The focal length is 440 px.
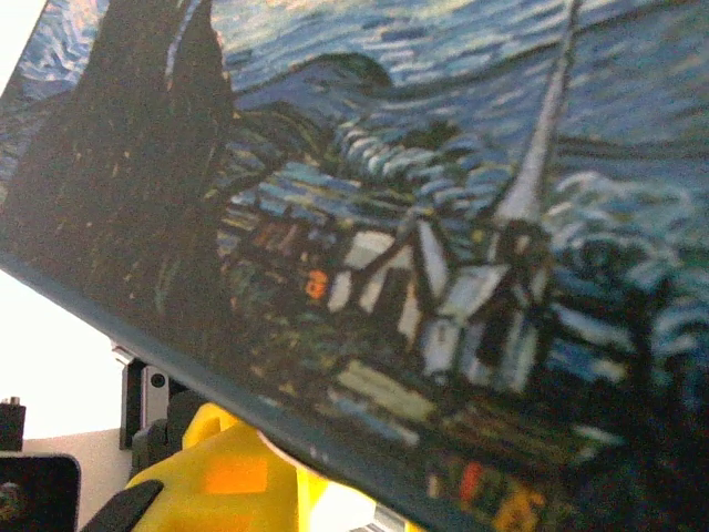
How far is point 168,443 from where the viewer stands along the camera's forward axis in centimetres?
14.5

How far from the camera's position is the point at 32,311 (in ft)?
1.952

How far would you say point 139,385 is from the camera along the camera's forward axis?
6.77 inches

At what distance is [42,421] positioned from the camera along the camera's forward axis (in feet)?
2.035

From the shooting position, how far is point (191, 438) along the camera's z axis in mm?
141

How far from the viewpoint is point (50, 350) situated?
0.618 metres

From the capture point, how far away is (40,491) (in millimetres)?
120

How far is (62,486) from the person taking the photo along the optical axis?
4.97 inches

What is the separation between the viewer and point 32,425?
613 millimetres
